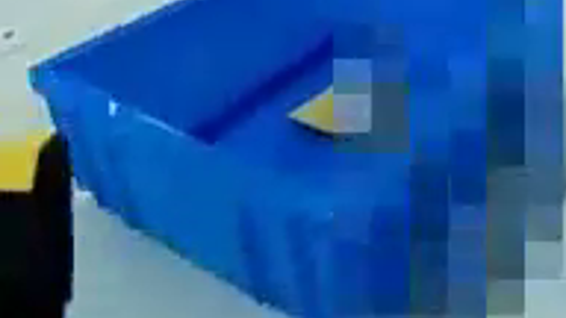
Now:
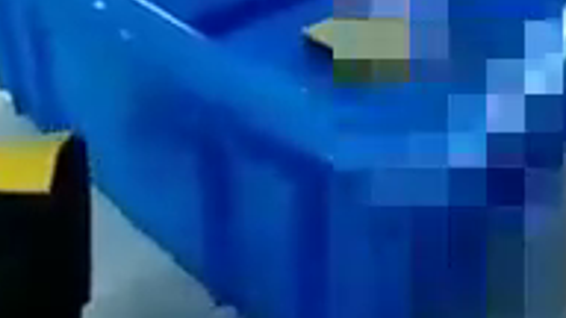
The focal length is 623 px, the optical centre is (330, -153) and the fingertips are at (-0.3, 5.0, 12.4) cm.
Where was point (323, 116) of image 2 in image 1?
[306, 182]
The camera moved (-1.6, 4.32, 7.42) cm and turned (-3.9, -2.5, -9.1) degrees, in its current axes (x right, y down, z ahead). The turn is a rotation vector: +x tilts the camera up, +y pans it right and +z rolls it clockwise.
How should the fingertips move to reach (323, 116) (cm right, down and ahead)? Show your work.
Same point in image 1: (306, 182)
Lens distortion: too large to triangulate
Depth by eye ≈ 8.4 cm
Right of the camera ≈ -0.1 cm
Down from the camera ≈ 3.9 cm
From the fingertips = (right, down, depth) − fingertips = (-0.1, 3.9, 8.4) − (-0.3, 5.0, 12.4) = (0.2, -1.1, -4.0) cm
Between the fingers? maybe
